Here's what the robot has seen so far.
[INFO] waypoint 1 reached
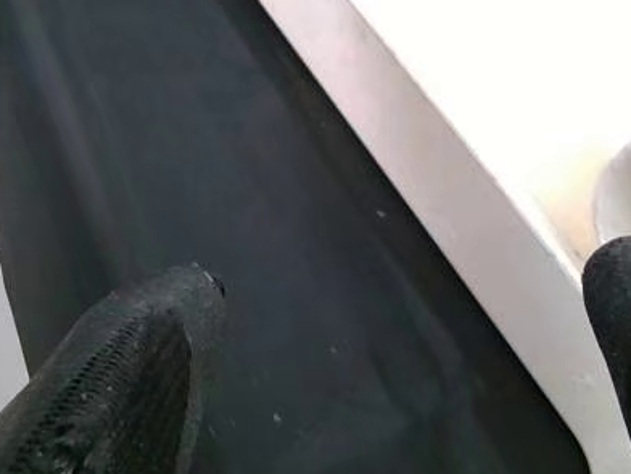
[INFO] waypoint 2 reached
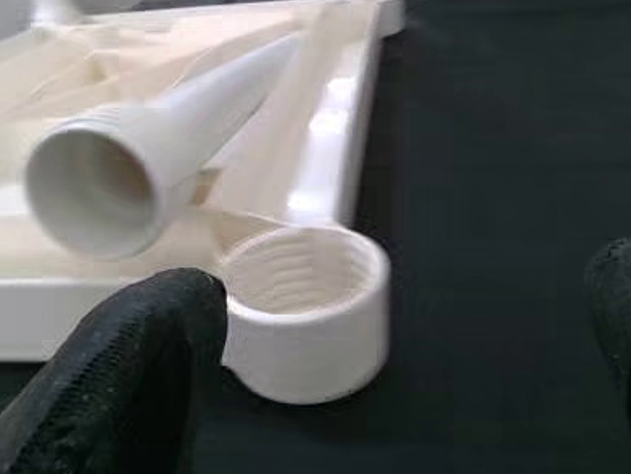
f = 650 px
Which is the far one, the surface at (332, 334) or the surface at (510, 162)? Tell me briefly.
Probably the surface at (510, 162).
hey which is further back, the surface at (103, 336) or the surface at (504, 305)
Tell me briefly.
The surface at (504, 305) is more distant.
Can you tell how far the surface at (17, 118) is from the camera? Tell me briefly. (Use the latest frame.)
39.7 centimeters, roughly.
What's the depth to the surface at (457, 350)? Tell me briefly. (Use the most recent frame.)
Close to 24.4 centimeters.
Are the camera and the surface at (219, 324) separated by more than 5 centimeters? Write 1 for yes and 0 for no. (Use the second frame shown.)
1
